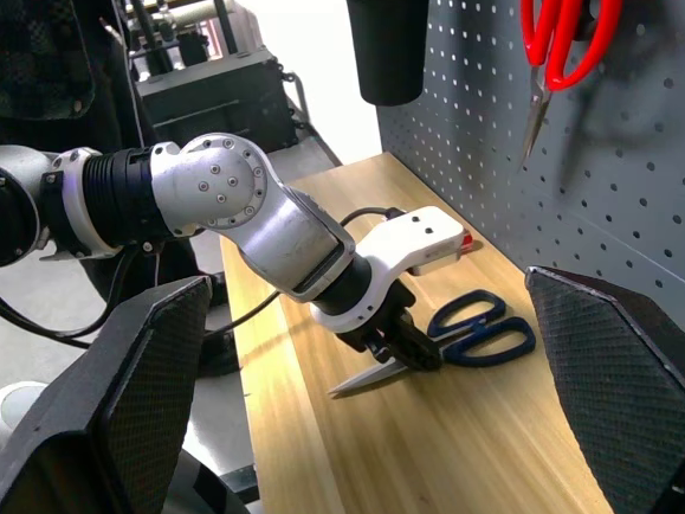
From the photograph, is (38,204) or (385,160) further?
(385,160)

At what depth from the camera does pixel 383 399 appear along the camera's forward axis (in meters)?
0.371

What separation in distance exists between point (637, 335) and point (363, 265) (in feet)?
0.847

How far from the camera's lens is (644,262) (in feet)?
1.011

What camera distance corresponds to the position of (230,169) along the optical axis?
10.77 inches

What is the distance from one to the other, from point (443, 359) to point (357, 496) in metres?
0.131

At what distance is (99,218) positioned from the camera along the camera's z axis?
0.901 feet

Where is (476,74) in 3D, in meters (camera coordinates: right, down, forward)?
(0.119, -0.164, 0.421)

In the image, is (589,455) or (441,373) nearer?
(589,455)

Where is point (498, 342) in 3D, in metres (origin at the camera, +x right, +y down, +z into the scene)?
(0.132, 0.073, 0.398)

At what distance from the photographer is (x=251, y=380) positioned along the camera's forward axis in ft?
1.367

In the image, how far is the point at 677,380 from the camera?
0.063m

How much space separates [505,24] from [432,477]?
33.3 centimetres

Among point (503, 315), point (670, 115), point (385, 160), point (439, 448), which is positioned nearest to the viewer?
point (670, 115)

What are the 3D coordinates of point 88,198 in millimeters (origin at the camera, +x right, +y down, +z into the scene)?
(-151, -35, 271)

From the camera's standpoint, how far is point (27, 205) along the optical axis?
251 millimetres

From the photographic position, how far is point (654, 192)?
282 mm

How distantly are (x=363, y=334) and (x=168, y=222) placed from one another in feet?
0.530

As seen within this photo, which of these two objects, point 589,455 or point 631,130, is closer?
point 589,455

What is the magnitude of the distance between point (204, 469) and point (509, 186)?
425 mm

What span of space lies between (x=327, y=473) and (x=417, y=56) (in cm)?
35.2

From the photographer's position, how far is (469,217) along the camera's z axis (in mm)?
543

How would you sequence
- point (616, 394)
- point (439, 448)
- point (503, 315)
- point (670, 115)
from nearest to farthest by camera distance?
1. point (616, 394)
2. point (670, 115)
3. point (439, 448)
4. point (503, 315)
